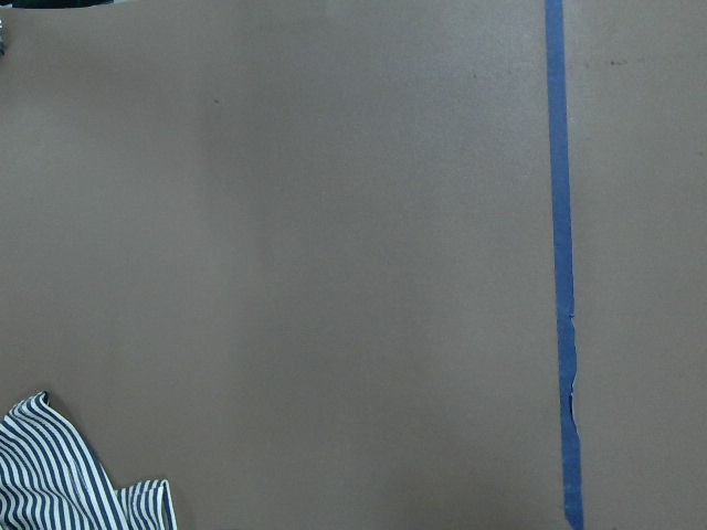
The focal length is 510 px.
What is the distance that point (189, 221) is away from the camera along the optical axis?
0.341 m

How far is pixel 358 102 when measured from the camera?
327 mm

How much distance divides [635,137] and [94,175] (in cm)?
35.0

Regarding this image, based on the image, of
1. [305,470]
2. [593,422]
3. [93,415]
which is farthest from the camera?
[93,415]

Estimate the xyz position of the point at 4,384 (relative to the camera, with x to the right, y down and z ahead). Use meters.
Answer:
(-0.243, 0.084, 0.353)

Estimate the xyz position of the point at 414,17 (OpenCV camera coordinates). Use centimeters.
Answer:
(3.8, -15.7, 32.5)

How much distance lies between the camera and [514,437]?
0.298 m

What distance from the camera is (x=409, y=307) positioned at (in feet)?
1.027

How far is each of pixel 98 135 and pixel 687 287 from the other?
15.23 inches

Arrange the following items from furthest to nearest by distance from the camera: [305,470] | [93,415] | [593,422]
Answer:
[93,415] → [305,470] → [593,422]

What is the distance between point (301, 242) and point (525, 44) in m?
0.184

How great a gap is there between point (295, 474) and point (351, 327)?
0.320 ft

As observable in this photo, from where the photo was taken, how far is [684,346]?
286 mm

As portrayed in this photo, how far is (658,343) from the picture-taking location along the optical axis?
28.8 cm

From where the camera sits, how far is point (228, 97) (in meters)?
0.342

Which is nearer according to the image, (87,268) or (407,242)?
(407,242)

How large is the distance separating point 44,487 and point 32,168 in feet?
0.719

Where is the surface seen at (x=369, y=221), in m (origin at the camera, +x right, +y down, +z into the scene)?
(0.009, -0.026, 0.321)

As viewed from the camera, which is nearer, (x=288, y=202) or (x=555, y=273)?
(x=555, y=273)

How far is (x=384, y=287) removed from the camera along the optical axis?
1.038ft

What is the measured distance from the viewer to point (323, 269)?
324 mm

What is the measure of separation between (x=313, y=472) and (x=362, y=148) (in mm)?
205
